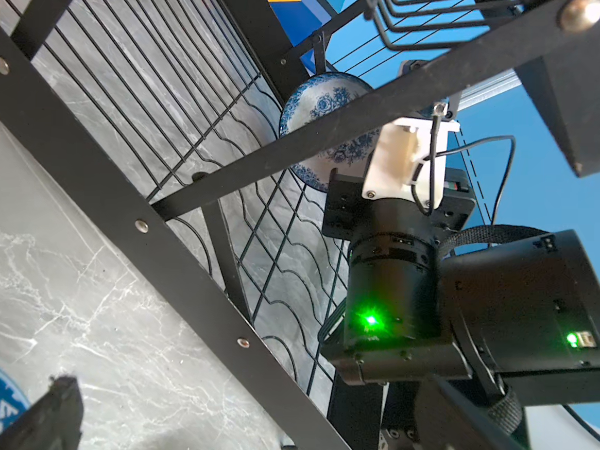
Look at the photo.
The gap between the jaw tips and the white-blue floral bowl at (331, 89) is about 33.9 centimeters.
